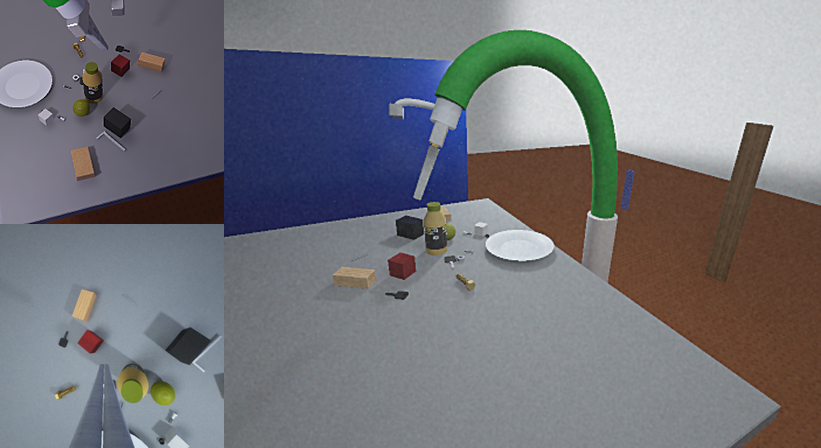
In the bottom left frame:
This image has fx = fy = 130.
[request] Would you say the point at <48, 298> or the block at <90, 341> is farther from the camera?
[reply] point at <48, 298>
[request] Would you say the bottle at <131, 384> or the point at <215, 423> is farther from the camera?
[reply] point at <215, 423>
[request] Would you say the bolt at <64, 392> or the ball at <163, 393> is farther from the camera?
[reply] bolt
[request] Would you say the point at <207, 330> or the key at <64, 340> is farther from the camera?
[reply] key at <64, 340>
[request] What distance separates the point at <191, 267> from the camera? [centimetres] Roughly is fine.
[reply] 30
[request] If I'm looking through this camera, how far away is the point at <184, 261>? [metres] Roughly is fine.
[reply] 0.30
